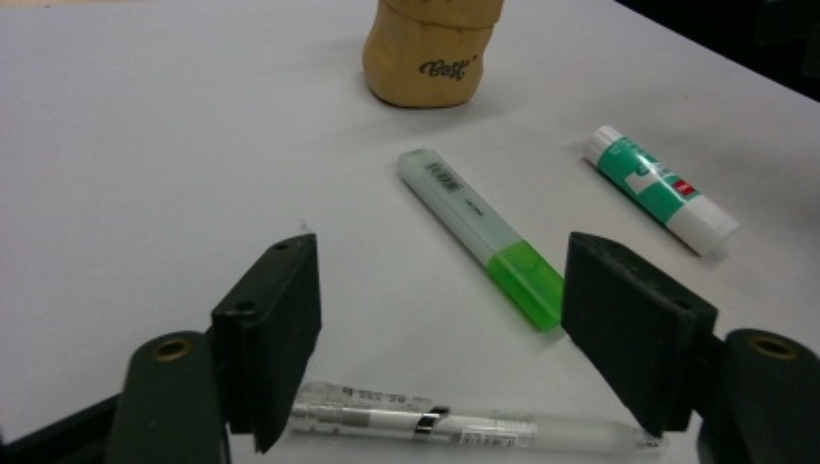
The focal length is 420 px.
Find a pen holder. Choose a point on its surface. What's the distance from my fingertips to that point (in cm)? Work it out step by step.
Where the fingertips would meet: at (445, 260), depth: about 11.4 cm
Pen holder: at (422, 57), depth: about 25.7 cm
Ahead = object depth - fingertip depth = 25.7 - 11.4 = 14.3 cm
Right of the fingertips: about -0.2 cm
Down from the fingertips: about -11.5 cm
Total distance = sqrt(ahead^2 + right^2 + down^2) = sqrt(14.3^2 + (-0.2)^2 + (-11.5)^2) = 18.4 cm
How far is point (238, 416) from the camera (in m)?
0.07
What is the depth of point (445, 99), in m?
0.29
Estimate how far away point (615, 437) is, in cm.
15.2
